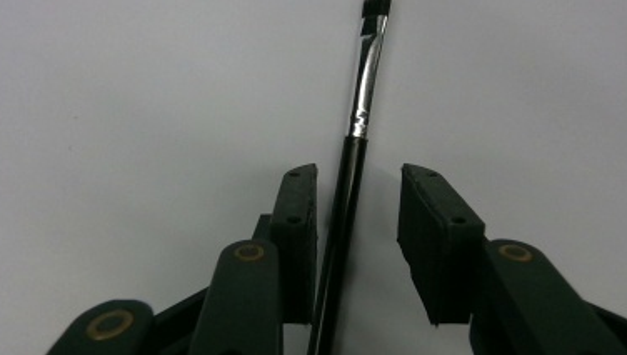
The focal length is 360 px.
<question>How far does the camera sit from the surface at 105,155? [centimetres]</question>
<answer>Approx. 12.0 centimetres.</answer>
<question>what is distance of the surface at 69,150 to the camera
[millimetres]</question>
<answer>Approx. 120 millimetres.</answer>
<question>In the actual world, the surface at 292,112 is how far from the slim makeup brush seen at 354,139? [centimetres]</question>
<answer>Approx. 2.2 centimetres.</answer>
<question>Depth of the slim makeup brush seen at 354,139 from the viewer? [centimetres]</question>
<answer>Approx. 11.8 centimetres.</answer>
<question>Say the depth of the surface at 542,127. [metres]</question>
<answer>Approx. 0.121 metres.</answer>
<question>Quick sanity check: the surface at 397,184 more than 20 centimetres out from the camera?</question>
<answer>Nope.</answer>
